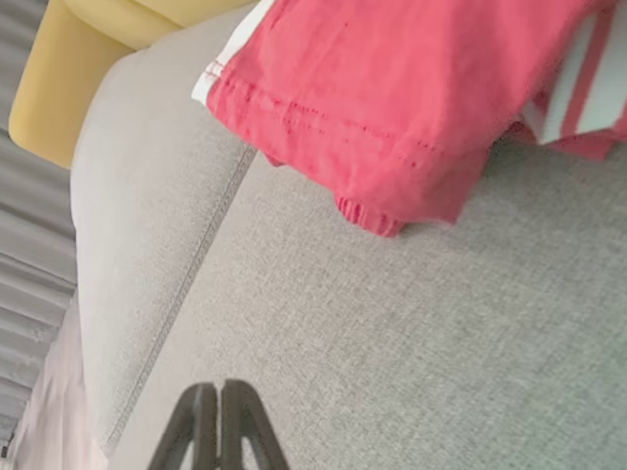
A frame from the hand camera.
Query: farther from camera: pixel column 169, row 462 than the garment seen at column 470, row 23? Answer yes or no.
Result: No.
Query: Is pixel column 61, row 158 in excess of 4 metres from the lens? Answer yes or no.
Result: No.
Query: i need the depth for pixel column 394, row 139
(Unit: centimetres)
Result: Around 16.8 centimetres.
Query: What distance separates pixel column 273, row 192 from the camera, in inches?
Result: 13.6 inches, roughly.
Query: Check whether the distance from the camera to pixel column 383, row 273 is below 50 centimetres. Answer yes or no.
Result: Yes.
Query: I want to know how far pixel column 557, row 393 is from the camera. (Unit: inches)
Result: Roughly 5.9 inches.
